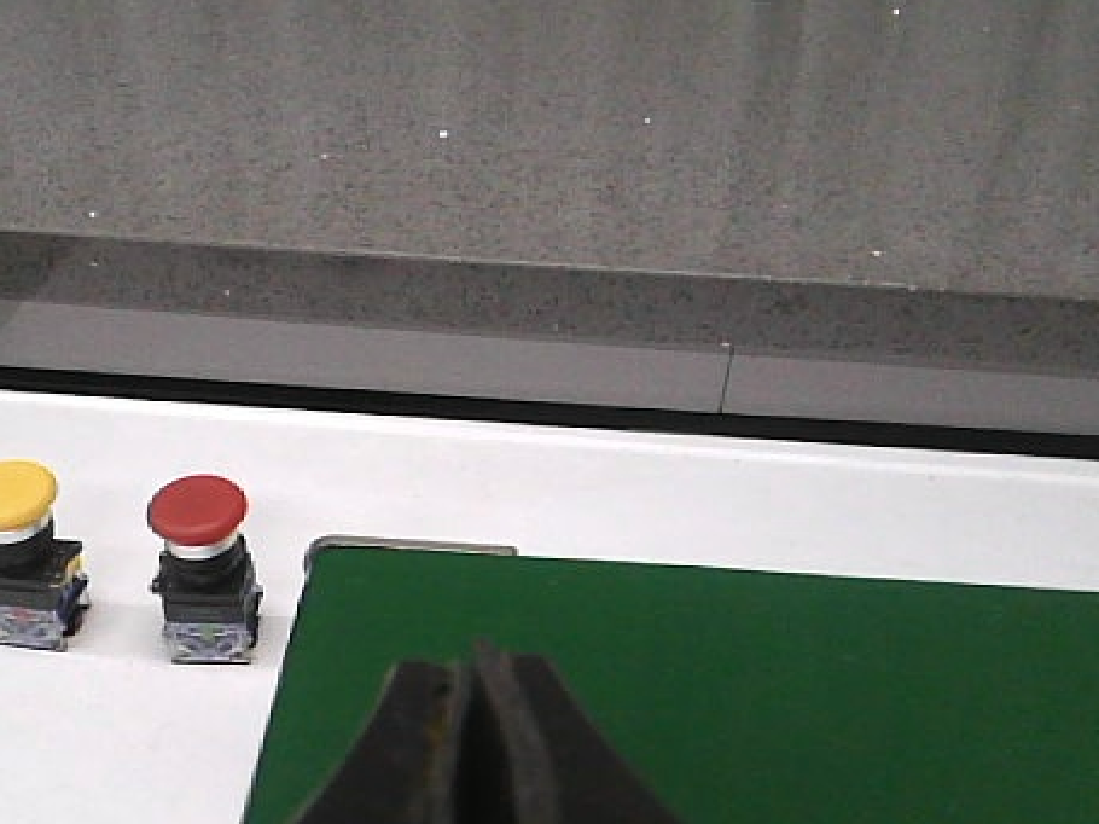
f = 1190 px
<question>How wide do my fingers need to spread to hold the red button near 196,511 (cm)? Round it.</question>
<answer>4</answer>
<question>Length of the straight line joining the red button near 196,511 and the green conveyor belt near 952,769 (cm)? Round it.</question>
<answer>28</answer>
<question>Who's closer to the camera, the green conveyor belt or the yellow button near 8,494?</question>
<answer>green conveyor belt</answer>
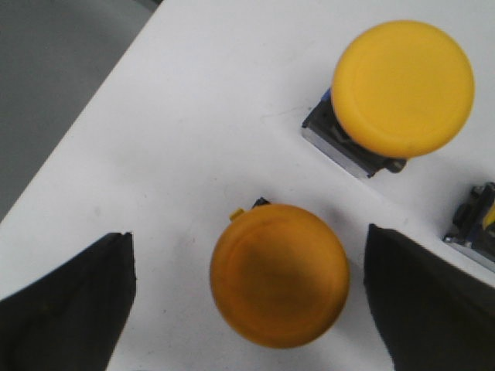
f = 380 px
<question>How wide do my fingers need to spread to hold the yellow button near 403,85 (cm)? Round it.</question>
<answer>4</answer>
